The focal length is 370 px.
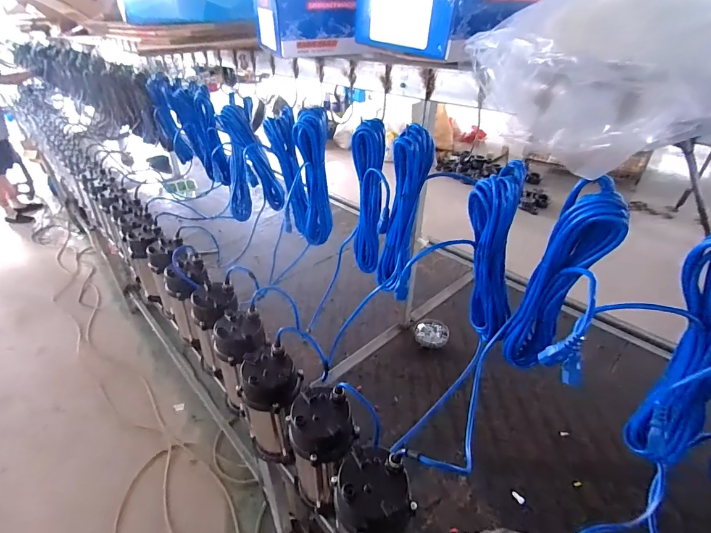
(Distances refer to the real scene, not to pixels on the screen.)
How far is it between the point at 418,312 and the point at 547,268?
2.388 feet

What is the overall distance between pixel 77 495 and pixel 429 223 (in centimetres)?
180.7

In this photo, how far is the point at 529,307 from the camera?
0.629 meters

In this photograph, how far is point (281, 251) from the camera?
1.589 m

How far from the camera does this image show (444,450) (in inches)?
35.12

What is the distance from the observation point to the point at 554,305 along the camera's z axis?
1.997 feet

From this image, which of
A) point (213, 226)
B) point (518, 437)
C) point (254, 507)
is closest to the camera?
point (518, 437)

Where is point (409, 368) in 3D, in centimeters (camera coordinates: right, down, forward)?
(15.5, 29.8, 108.6)

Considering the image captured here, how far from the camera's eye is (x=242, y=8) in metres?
1.123

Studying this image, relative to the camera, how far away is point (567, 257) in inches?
21.56

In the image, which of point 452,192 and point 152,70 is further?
point 152,70

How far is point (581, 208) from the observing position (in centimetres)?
51.4

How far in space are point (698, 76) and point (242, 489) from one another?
70.21 inches

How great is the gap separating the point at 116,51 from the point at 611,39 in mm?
2379

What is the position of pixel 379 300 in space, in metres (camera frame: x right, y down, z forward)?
(0.078, 0.116, 1.251)

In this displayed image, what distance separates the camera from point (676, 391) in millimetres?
503

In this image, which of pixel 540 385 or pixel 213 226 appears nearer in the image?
pixel 540 385

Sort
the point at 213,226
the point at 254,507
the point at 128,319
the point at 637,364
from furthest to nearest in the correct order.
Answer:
the point at 128,319, the point at 213,226, the point at 254,507, the point at 637,364

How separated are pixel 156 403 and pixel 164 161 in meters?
1.599

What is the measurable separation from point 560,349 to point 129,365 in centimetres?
218.5

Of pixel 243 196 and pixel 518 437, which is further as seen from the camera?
pixel 243 196

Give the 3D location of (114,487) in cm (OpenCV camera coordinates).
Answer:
(-100.4, 92.2, 149.2)

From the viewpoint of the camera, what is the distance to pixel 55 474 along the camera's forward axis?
1.590 m
